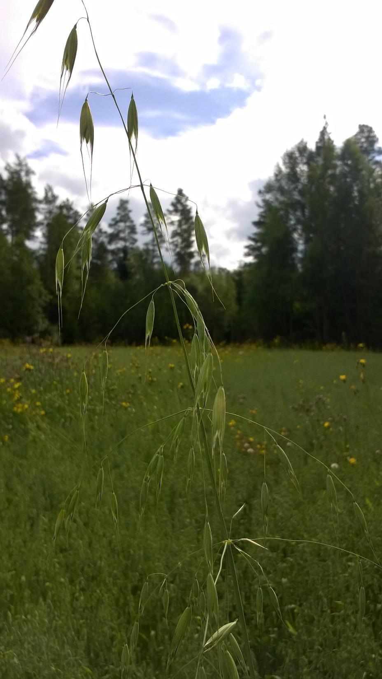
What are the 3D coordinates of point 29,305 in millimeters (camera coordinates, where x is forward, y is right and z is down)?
(17062, -5478, -1147)

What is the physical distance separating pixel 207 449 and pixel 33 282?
17443 mm

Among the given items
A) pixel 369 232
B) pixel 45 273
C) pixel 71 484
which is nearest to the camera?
pixel 71 484

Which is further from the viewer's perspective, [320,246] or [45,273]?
[45,273]

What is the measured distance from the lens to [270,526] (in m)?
2.26

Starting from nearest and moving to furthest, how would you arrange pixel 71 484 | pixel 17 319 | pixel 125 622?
1. pixel 125 622
2. pixel 71 484
3. pixel 17 319

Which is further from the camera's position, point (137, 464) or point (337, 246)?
point (337, 246)

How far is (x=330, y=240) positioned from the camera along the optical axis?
14898 millimetres

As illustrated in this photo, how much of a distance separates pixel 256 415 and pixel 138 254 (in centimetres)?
1893

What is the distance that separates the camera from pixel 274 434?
3.39m

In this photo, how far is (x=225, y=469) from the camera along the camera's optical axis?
818 mm

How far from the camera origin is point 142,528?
7.89 feet

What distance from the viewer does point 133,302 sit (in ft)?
59.2

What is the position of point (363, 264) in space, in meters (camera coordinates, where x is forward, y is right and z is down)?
(14.67, 5.04, -2.18)

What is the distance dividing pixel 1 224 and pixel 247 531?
22.6m

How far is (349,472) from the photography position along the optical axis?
2799 mm

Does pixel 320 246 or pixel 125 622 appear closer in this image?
pixel 125 622

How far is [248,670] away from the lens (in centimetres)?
100

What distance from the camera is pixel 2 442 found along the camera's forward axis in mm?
3889

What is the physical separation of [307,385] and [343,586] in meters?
3.23

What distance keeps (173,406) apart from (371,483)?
1.79m

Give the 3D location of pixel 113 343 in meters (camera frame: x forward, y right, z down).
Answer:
(12.03, -1.86, 0.09)

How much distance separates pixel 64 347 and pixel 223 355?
134 inches
